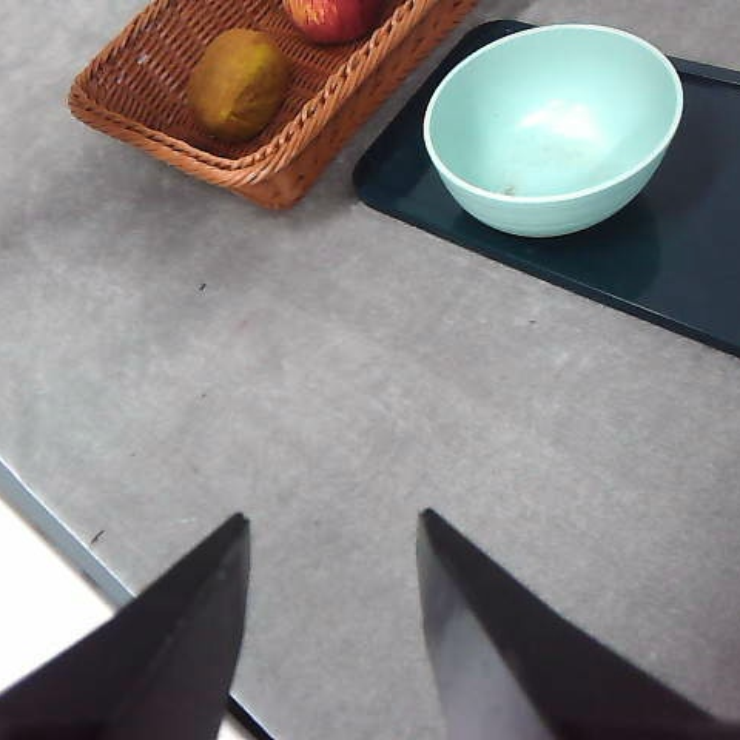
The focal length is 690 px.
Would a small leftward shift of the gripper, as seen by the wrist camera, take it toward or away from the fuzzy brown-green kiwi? Toward.
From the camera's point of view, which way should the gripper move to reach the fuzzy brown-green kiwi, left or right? Left.
